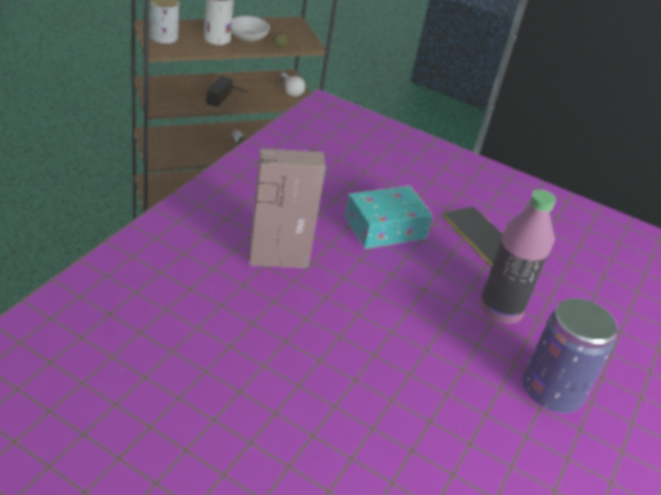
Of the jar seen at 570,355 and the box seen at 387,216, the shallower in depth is the jar.
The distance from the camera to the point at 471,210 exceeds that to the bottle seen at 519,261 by 26.3 cm.
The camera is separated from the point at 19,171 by 275.5 cm.
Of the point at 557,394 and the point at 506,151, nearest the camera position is the point at 557,394.
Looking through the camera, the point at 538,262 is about 111.1 cm away.
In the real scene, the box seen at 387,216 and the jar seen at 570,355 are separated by 37.5 cm, point to point.
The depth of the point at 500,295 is 115.5 cm.
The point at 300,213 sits 113.9 cm from the camera.
